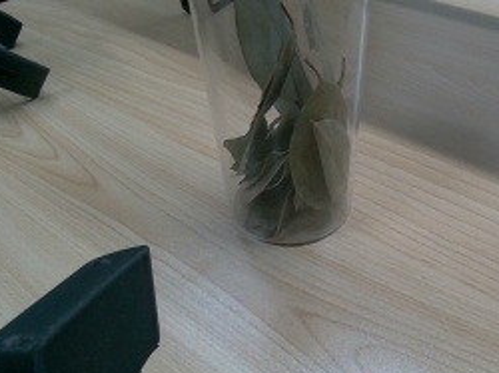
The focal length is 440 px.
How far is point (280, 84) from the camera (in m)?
0.16
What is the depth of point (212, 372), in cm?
16.8
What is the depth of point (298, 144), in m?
0.17
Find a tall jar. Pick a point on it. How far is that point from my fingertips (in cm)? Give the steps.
Where the fingertips would meet: pixel (348, 263), depth ≈ 11.2 cm
Tall jar: pixel (282, 46), depth ≈ 14.8 cm
Forward = object depth - fingertip depth = 14.8 - 11.2 = 3.6 cm
Right of the fingertips ≈ -2.0 cm
Down from the fingertips ≈ -7.2 cm
Straight-line distance = sqrt(forward^2 + right^2 + down^2) = sqrt(3.6^2 + (-2.0)^2 + (-7.2)^2) = 8.3 cm
